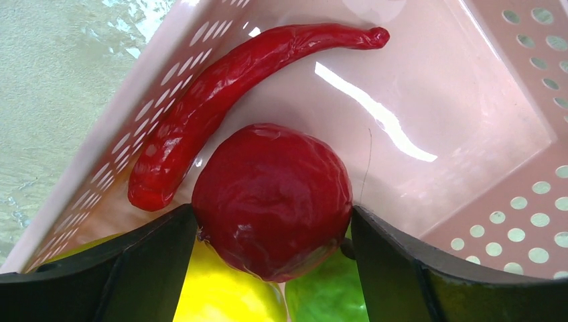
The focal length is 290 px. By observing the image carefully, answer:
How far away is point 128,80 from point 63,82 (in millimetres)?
113

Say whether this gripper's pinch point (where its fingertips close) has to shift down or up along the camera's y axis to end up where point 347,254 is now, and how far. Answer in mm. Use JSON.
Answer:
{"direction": "down", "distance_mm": 26}

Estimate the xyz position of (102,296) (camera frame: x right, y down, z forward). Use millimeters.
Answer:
(-47, 34, 72)

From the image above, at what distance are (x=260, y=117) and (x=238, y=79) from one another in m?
0.036

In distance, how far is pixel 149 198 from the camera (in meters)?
0.152

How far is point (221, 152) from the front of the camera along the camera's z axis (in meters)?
0.125

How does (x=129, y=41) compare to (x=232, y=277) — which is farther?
(x=232, y=277)

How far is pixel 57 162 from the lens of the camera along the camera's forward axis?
0.173 m

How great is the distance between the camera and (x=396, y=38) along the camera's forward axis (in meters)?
0.148

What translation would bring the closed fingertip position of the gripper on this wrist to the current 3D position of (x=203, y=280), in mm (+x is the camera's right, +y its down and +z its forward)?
(-41, 44, 17)

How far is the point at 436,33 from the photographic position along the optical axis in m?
0.148

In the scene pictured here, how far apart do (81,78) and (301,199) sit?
0.438ft

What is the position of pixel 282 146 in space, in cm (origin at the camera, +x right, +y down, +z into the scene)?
(-0.2, -0.6, 11.9)

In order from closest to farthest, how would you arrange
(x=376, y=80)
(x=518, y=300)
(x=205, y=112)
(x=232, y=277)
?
1. (x=518, y=300)
2. (x=205, y=112)
3. (x=376, y=80)
4. (x=232, y=277)

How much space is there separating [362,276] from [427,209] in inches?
4.09

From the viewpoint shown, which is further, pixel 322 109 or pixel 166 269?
pixel 322 109

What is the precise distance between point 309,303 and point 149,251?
0.094 meters

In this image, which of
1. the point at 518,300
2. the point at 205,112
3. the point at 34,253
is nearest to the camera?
the point at 518,300

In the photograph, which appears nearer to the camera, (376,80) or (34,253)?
(34,253)

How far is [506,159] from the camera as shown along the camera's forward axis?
0.622ft

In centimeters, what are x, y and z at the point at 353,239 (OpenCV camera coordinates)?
(3.2, 3.8, 14.1)

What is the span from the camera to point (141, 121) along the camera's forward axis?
0.101 metres

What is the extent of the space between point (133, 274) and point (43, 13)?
13.4cm

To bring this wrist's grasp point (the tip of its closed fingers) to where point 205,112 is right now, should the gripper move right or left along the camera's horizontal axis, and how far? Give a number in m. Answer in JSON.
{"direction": "left", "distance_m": 0.031}

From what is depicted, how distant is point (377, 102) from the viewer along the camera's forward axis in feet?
0.538

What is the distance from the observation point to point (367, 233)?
11.9cm

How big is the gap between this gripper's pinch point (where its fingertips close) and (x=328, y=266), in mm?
44
